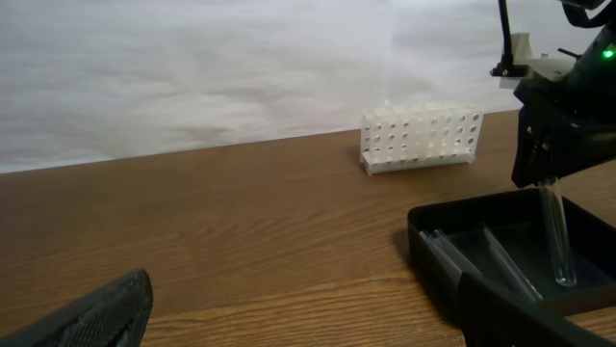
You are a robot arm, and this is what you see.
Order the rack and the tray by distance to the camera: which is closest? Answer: the tray
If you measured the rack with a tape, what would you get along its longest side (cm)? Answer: 19.3 cm
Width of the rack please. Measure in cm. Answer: 9.7 cm
